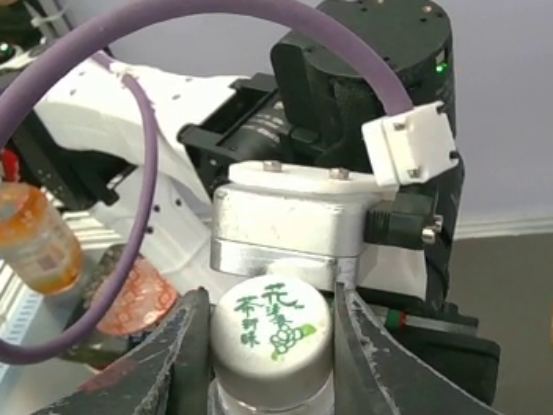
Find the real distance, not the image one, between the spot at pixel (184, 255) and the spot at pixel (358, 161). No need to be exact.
around 316 mm

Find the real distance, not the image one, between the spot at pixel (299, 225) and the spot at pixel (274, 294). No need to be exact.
around 24 mm

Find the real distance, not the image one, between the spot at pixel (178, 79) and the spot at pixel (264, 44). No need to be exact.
around 355 mm

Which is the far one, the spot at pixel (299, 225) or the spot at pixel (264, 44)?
the spot at pixel (264, 44)

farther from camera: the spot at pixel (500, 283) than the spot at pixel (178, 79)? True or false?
true

